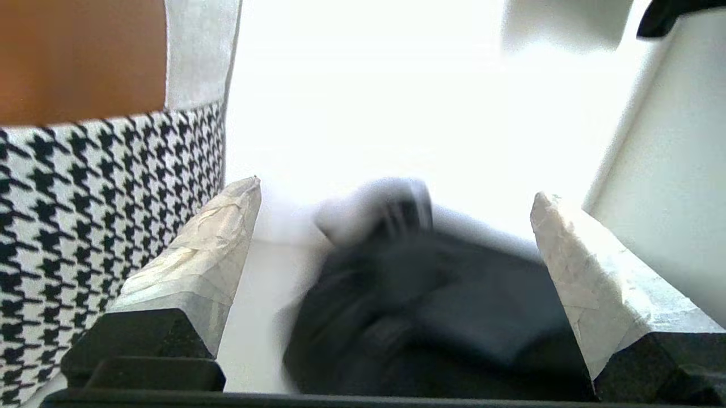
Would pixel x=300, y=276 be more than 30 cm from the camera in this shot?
yes

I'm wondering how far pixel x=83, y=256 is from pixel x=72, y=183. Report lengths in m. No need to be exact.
approximately 0.06 m

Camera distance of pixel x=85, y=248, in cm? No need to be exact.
approximately 26 cm

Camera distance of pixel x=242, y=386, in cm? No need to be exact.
approximately 34 cm

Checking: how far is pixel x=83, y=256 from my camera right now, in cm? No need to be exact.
approximately 26 cm

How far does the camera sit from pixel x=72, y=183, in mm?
approximately 246 mm

